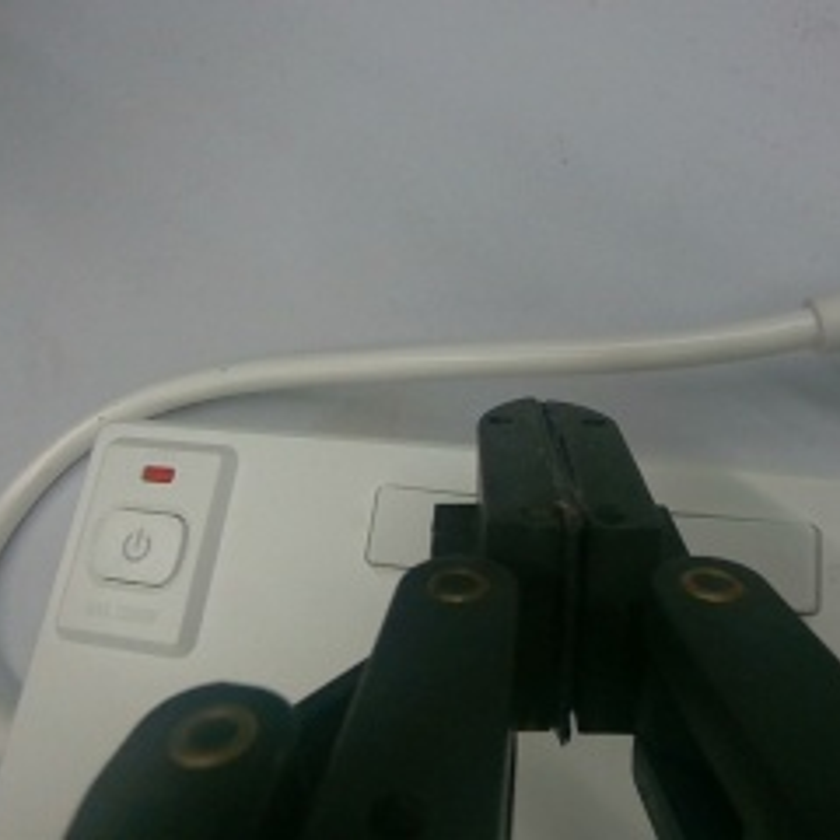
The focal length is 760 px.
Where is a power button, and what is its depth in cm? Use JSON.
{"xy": [138, 540], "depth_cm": 14.2}
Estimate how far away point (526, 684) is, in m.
0.08
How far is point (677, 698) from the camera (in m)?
0.06
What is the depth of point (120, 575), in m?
0.14
